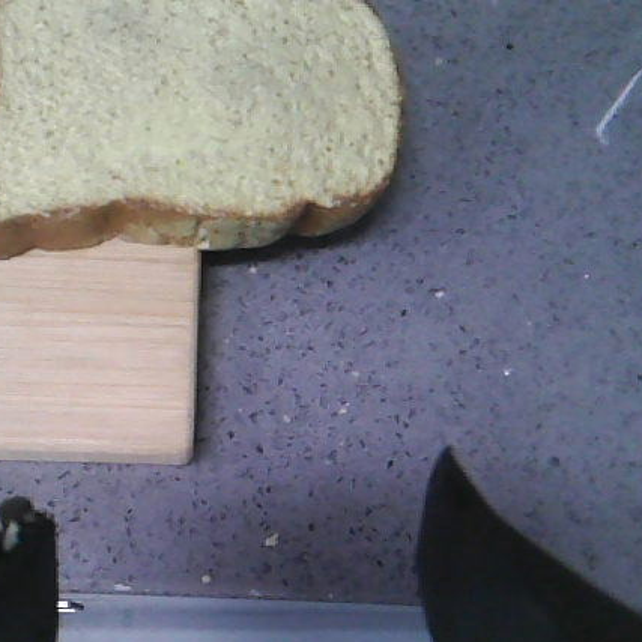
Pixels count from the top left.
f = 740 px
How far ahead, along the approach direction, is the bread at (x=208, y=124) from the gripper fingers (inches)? 6.2
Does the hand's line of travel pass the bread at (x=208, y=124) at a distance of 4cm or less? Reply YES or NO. NO.
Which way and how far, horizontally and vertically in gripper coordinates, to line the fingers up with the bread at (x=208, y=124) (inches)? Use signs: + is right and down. (-0.3, -2.1)
